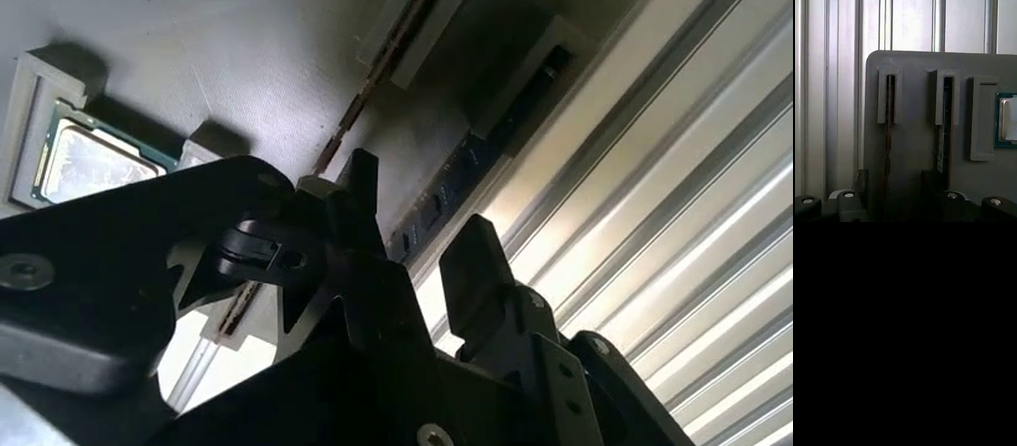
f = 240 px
[request] Work out how far the ram near x=890, y=110 is from the grey tray near x=914, y=76. Answer in millimetres. Reply in plain English.
[reply] Estimated: 32mm.
[request] Guess how far the ram near x=890, y=110 is from the lens. Answer in millimetres. Reply in plain English.
[reply] Looks like 152mm.
[request] Range to the surface at x=851, y=175 (millimetres)? Reply in plain English.
[reply] 176mm or so.
[request] Give me the depth of the grey tray near x=914, y=76. Answer in millimetres. Reply in plain English.
[reply] Somewhere near 166mm.
[request] What's the depth of the surface at x=905, y=81 in this frame (millimetres)? Reply in plain English.
[reply] Approximately 166mm.
